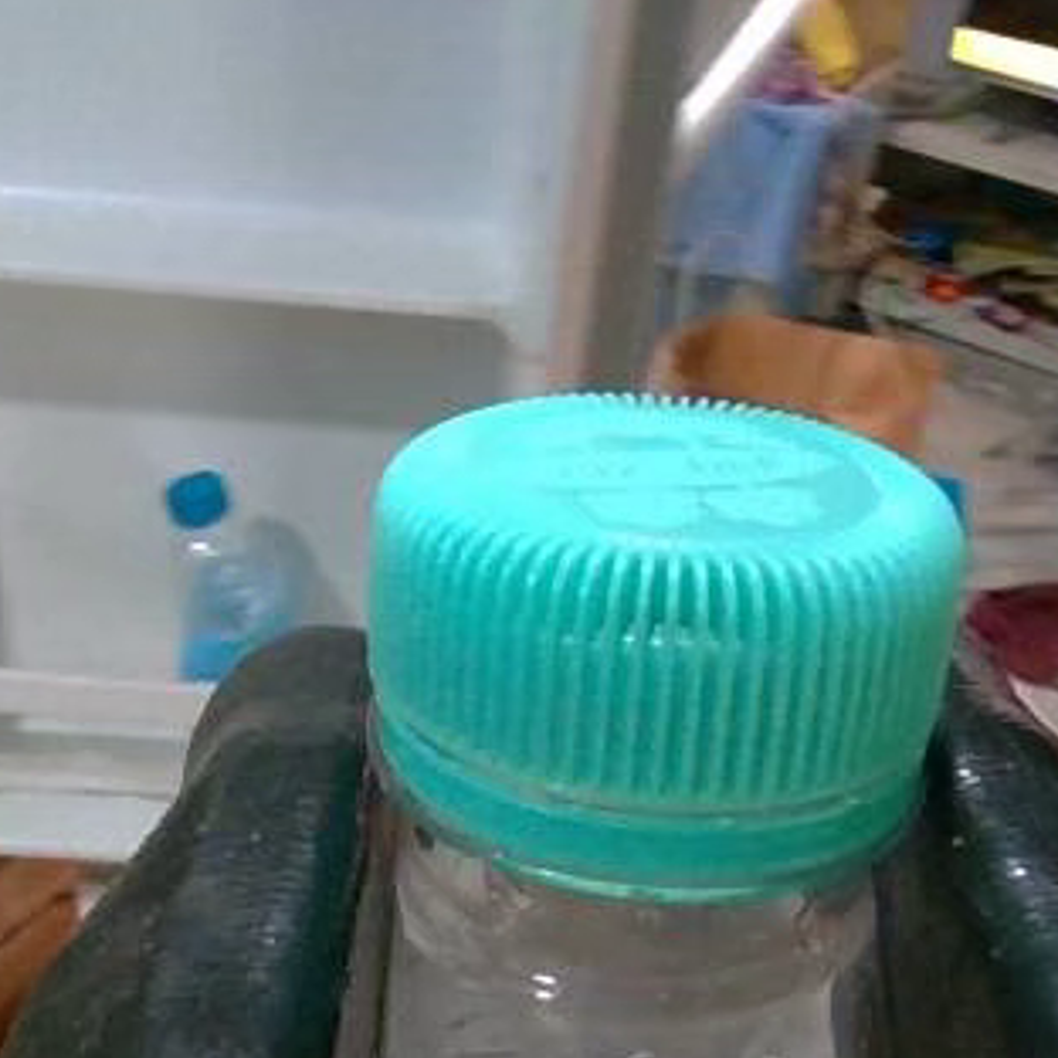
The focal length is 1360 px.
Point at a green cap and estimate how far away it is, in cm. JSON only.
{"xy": [662, 615], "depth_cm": 6.2}
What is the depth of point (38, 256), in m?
0.565
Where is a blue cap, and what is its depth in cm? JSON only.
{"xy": [201, 493], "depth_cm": 64.5}
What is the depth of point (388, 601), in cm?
7.0
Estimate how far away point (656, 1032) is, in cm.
7.5
